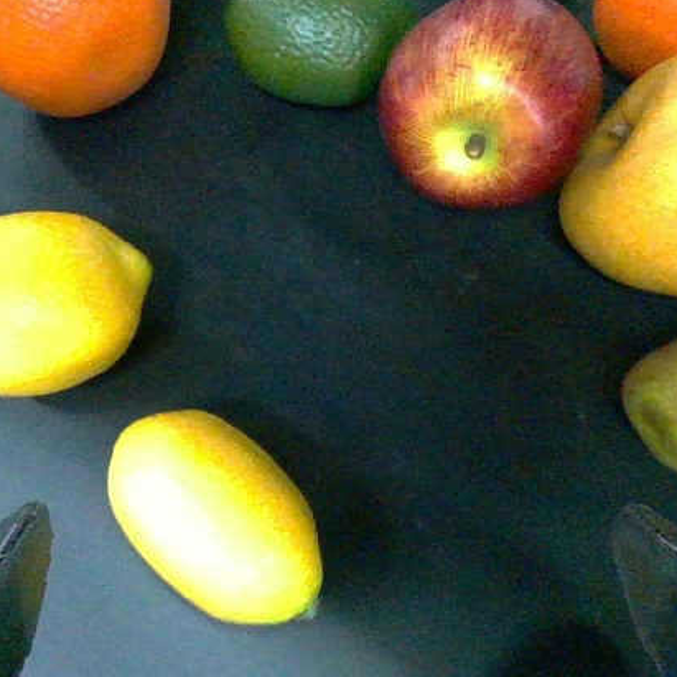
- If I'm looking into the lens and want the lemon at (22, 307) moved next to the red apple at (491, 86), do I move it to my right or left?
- Left
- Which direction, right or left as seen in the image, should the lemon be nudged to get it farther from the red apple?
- Left
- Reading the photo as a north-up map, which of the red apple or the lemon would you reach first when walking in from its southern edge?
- The lemon
